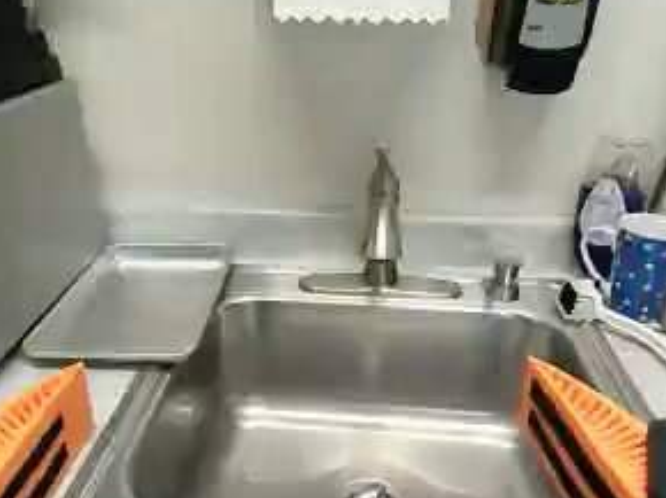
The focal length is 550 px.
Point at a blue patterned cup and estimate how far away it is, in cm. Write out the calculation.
Position in the image: (651, 239)
Edge pixels: (626, 316), (660, 214)
Span in pixels = √((660 - 626)² + (316 - 214)²) = 108 px
Real span ≈ 15.1 cm
Distance from the camera = focal length · real span / span in pixels = 550 · 15.1 / 108 = 76.9 cm
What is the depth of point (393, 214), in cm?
82.0
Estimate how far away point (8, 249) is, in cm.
72.1
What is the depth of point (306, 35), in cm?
83.1
